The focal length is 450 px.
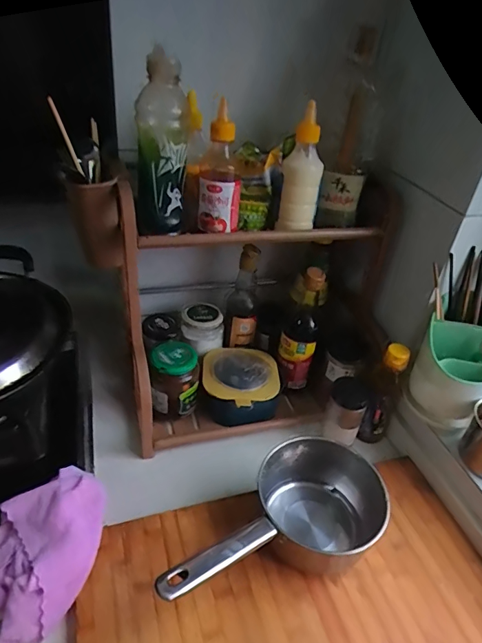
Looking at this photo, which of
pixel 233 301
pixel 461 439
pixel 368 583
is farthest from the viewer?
pixel 233 301

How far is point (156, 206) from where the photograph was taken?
1.911 feet

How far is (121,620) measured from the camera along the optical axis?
46.2 centimetres

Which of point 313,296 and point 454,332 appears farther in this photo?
point 313,296

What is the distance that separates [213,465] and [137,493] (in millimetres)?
112

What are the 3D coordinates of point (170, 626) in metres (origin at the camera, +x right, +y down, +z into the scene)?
(-0.073, 0.314, 0.462)

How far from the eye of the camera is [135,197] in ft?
1.898

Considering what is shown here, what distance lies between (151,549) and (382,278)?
0.512 m

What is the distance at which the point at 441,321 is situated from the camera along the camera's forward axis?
0.632 metres

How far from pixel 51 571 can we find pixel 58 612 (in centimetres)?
4.0

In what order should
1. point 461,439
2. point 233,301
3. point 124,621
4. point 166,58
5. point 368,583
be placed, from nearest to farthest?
point 124,621 < point 368,583 < point 166,58 < point 461,439 < point 233,301

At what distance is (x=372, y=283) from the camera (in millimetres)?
739

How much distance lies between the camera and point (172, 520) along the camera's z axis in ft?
1.792

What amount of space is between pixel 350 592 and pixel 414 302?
407mm

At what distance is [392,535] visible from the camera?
0.569m

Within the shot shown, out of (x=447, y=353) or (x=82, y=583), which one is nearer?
(x=82, y=583)

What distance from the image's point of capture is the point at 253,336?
31.14 inches

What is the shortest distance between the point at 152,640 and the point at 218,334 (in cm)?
42.5

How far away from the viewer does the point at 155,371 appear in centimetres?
63.1

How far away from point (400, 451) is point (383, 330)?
0.190 m

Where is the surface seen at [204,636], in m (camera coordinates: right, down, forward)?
(-0.037, 0.324, 0.462)

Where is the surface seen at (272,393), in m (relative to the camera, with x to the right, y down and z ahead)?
(0.048, 0.109, 0.682)
